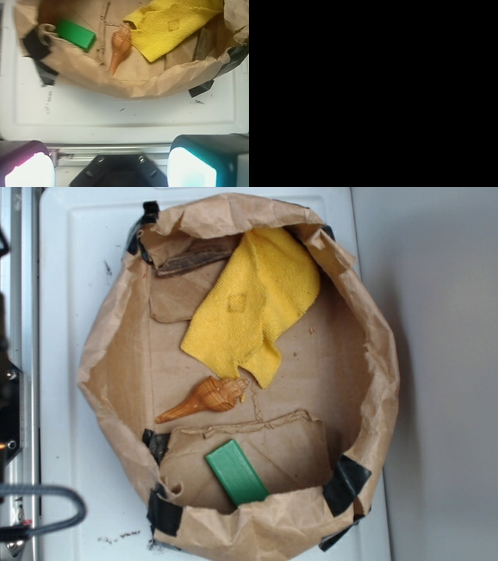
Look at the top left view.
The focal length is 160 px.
<question>distance camera the wood chip at pixel [205, 41]
In m, please. Reply in plain English.</question>
<answer>It's about 0.264m away.</answer>
<question>Distance from camera to pixel [200, 48]: does it exceed 0.1m?</question>
<answer>yes</answer>
<question>How much is the distance from pixel [195, 20] to the wood chip at pixel [205, 41] in m? Reply in plain English.</question>
<answer>About 0.039m.</answer>
<question>Estimate the camera's range to pixel [98, 44]. In m, please. Reply in plain English.</question>
<answer>It's roughly 0.260m from the lens.</answer>
<question>I want the one farther from the camera, pixel [234, 70] or pixel [195, 20]. Reply in plain English.</question>
<answer>Pixel [234, 70], I'd say.</answer>
<question>How far apart are pixel [200, 48] and pixel [234, 70] in real space, point to point in m? Reply in plain English.</question>
<answer>Just about 0.080m.</answer>
<question>How far would I have to move to get from pixel [17, 51] to pixel [98, 44] in a straight line in m? Reply in plain English.</question>
<answer>That's roughly 0.139m.</answer>
